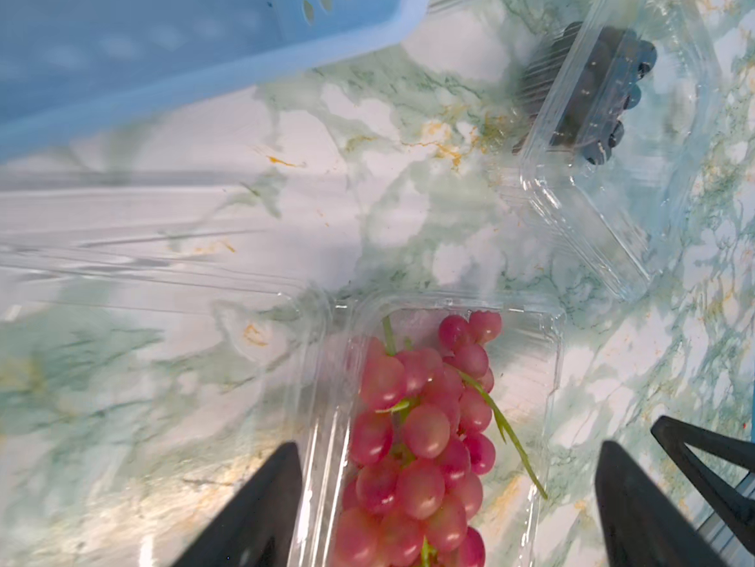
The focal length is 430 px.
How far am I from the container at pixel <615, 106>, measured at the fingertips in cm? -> 21.6 centimeters
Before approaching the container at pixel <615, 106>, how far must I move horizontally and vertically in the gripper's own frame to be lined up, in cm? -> 10.0 centimeters right, 2.9 centimeters up
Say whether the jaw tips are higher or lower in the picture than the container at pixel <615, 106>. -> lower
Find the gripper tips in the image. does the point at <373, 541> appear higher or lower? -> lower
